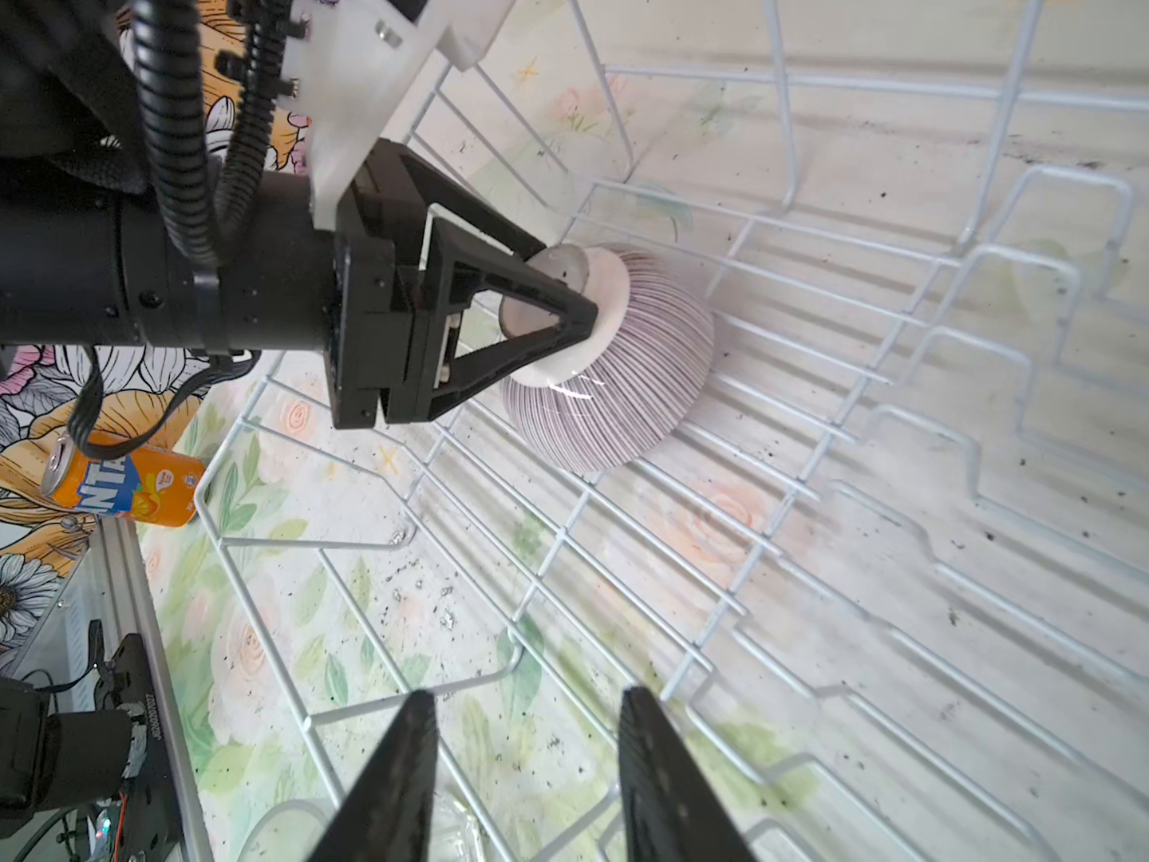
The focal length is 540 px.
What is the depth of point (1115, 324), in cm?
19.8
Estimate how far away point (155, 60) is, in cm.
8.8
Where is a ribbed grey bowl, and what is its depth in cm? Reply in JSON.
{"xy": [591, 421], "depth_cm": 23.6}
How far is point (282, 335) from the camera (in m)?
0.179
